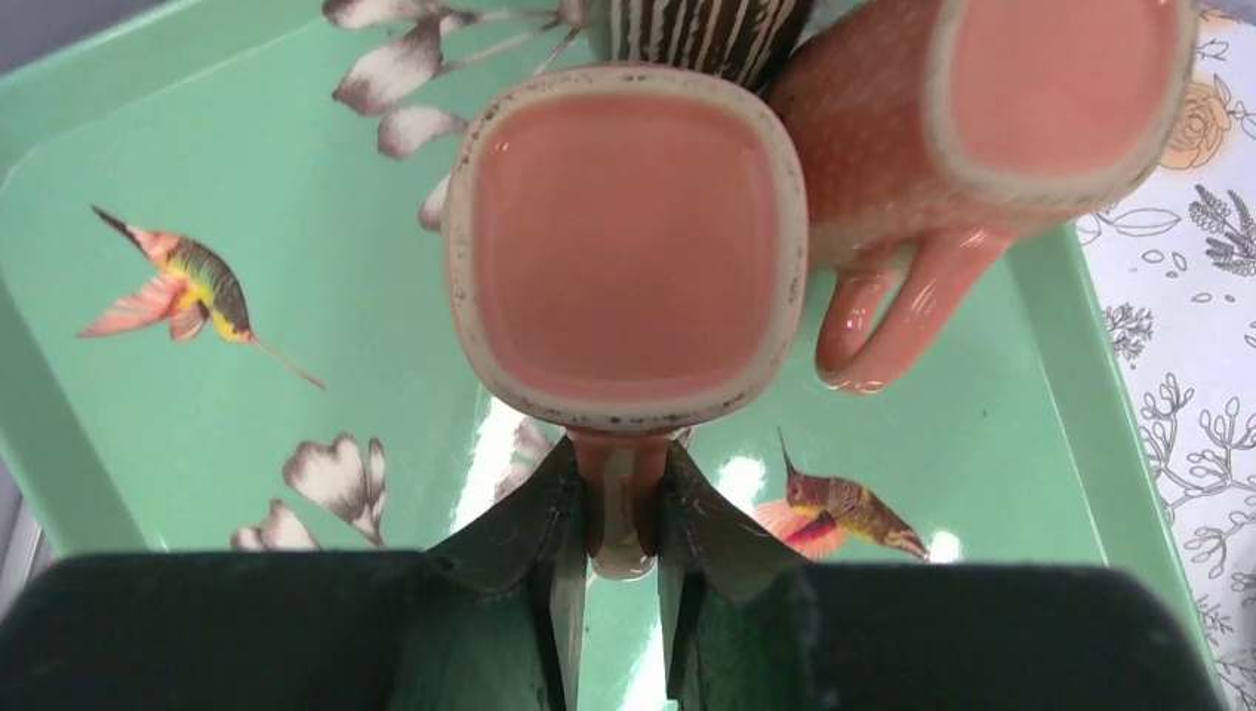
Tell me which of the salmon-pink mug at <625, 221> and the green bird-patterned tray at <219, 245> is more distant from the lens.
the green bird-patterned tray
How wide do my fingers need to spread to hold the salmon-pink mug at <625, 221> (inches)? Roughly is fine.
2 in
